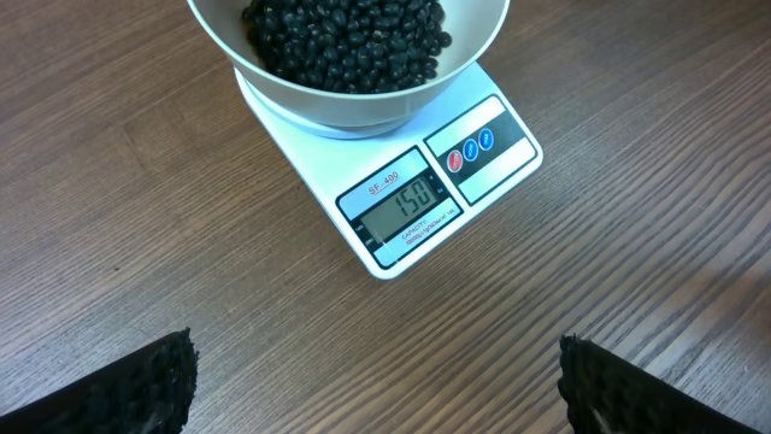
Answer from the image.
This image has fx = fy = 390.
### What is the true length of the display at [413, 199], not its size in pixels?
4.9 cm

